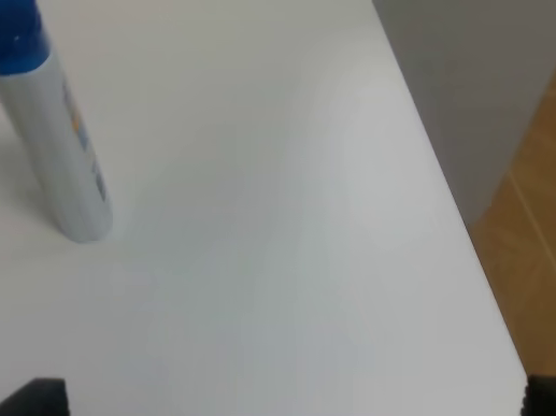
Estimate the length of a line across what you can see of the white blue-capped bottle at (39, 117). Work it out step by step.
True span ~ 3.4 cm
Endpoints: (15, 127), (74, 104)
Span in pixels = sqrt((74 - 15)**2 + (127 - 104)**2) = 63 px
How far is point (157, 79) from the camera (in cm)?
52.7
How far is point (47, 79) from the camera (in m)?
0.337
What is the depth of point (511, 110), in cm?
114.5
